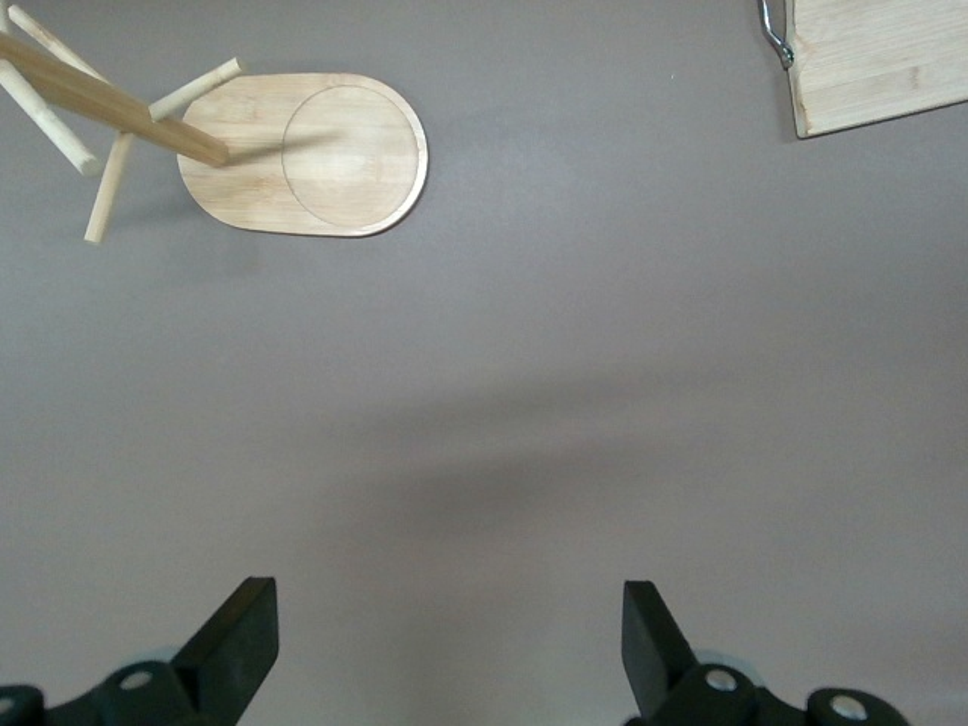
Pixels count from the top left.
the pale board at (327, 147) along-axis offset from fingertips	14.4 inches
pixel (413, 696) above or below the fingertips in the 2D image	below
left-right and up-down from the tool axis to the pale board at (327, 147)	left by 5.2 inches, then up by 8.9 inches
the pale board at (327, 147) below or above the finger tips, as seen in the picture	above
